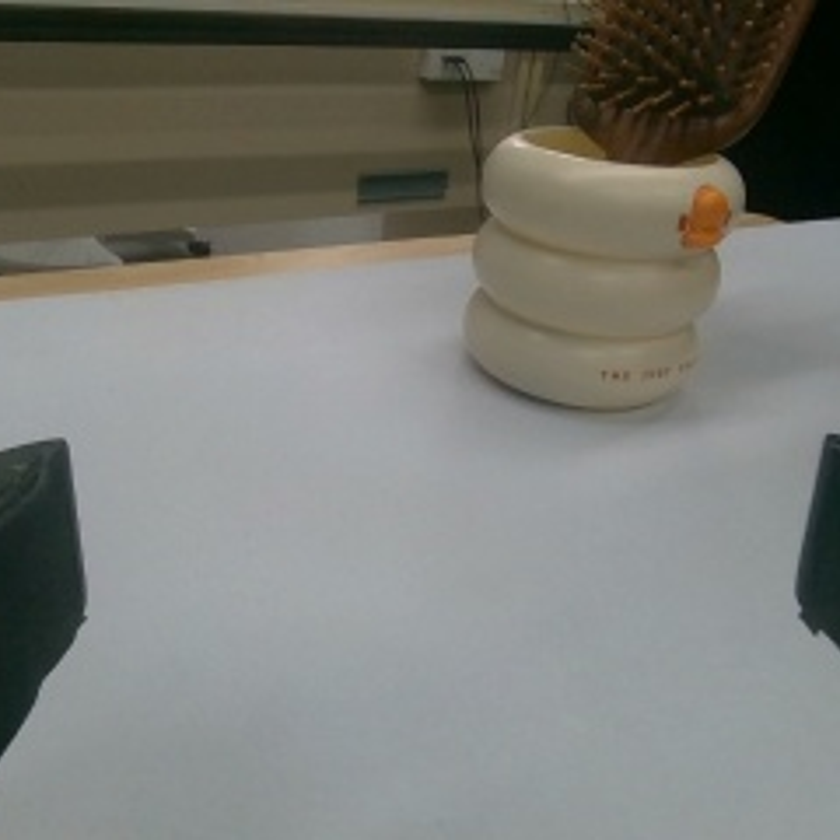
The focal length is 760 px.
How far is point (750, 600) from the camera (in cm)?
22.5
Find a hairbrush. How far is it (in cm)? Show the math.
Position in the image: (684, 57)
Edges: (579, 82), (778, 82)
Span in the image = 778 − 579 = 199 px
Actual span ≈ 7.5 cm
Distance from the camera = focal length × actual span ÷ span in the image = 760 × 7.5 ÷ 199 = 28.6 cm
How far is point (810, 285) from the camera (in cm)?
47.6
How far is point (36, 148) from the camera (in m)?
1.28
